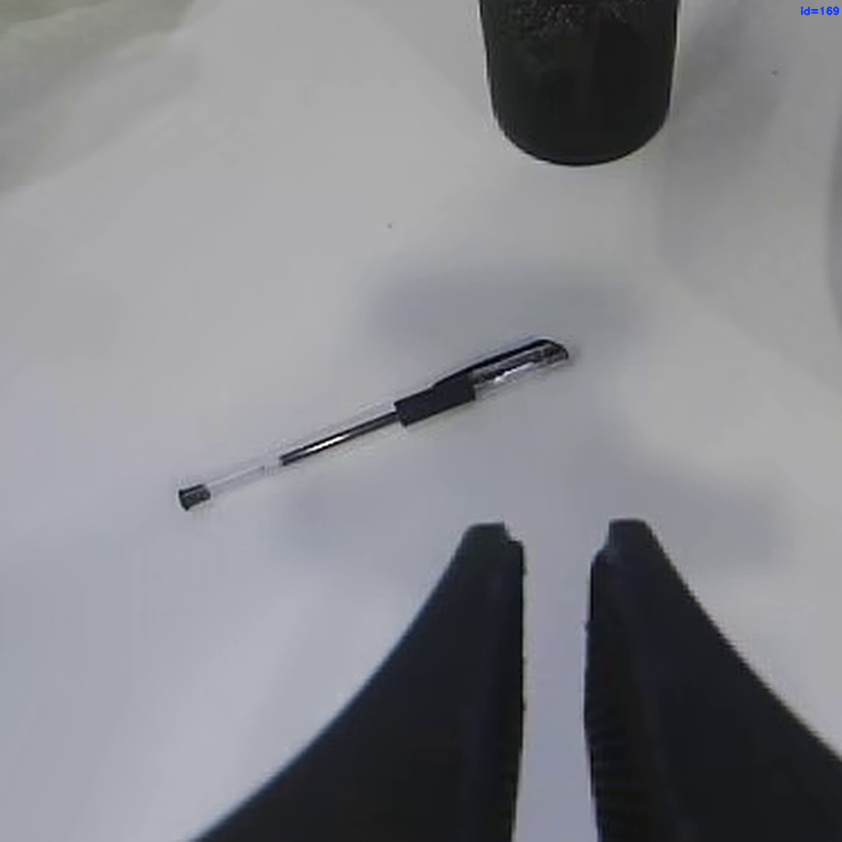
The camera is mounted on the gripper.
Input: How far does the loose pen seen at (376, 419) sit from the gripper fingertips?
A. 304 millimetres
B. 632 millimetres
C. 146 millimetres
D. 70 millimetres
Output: A
